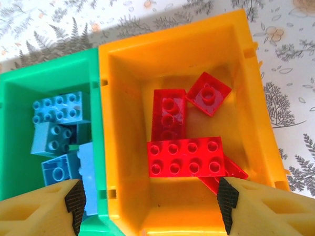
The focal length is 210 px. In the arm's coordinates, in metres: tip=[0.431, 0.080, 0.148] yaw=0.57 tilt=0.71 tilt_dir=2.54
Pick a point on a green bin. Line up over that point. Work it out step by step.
Green bin: at (10, 141)
Where the gripper would land: (182, 171)
Error right in the picture: about -0.169 m
Error up in the picture: about 0.029 m
Picture right, in the arm's axes = (cos(yaw), sin(yaw)) = (cos(0.57), sin(0.57)) = (0.842, 0.540)
Picture up, in the arm's axes = (-sin(yaw), cos(yaw)) = (-0.540, 0.842)
Move = error right * picture right + error up * picture up = -0.169 * (0.842, 0.540) + 0.029 * (-0.540, 0.842) = (-0.158, -0.067) m
Goal = tip + move = (0.431, 0.080) + (-0.158, -0.067) = (0.273, 0.013) m
Distance to move = sqrt((-0.158)^2 + (-0.067)^2) = 0.172 m
Lined up before moving (within 0.02 m)? 0.172 >= 0.02, so no
